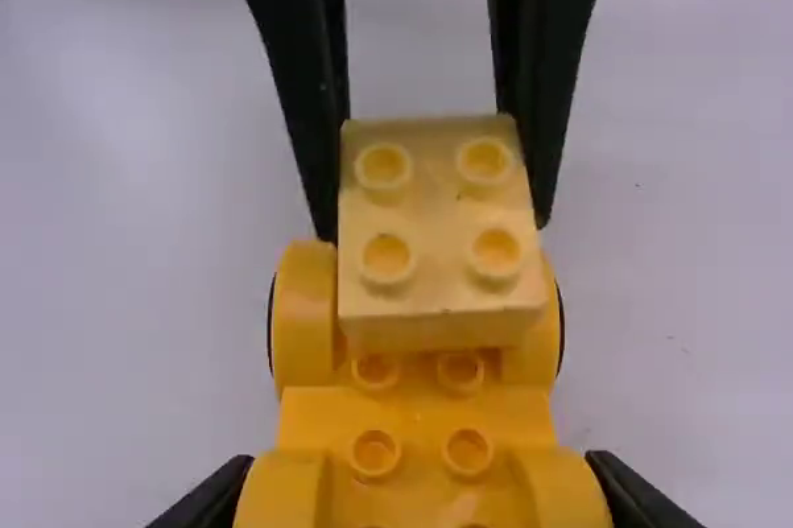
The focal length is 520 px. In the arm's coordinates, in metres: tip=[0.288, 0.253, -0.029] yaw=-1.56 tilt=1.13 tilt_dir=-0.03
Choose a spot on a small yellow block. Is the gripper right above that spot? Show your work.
Small yellow block: at (441, 262)
Spot straight below the gripper: (427, 483)
Error right in the picture ≈ 0.000 m
Error up in the picture ≈ 0.024 m
Picture right, in the arm's axes = (cos(yaw), sin(yaw)) = (cos(-1.56), sin(-1.56)) = (0.011, -1.000)
Picture up, in the arm's axes = (-sin(yaw), cos(yaw)) = (1.000, 0.011)
Move = error right × picture right + error up × picture up = 0.000 × (0.011, -1.000) + 0.024 × (1.000, 0.011) = (0.024, 0.000) m
Target = tip + move = (0.288, 0.253) + (0.024, 0.000) = (0.312, 0.253) m
Distance to move = √(0.024² + 0.000²) = 0.024 m
Lined up (within 0.02 m)? 0.024 ≥ 0.02, so no
